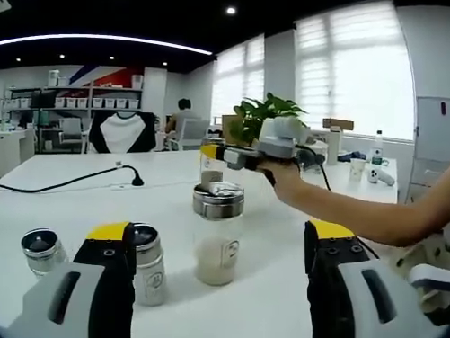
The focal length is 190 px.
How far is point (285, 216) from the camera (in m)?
0.377
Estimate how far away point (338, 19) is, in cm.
182.3
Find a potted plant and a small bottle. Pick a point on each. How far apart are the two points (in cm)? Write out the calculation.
Potted plant: pixel (252, 111), depth ≈ 92.8 cm
Small bottle: pixel (378, 145), depth ≈ 76.8 cm
Gap across the image ≈ 72.2 cm
Depth gap = 92.8 − 76.8 = 16.0 cm
Total distance = √(gap across the image² + depth gap²) = √(72.2² + 16.0²) = 74.0 cm
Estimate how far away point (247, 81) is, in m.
3.457
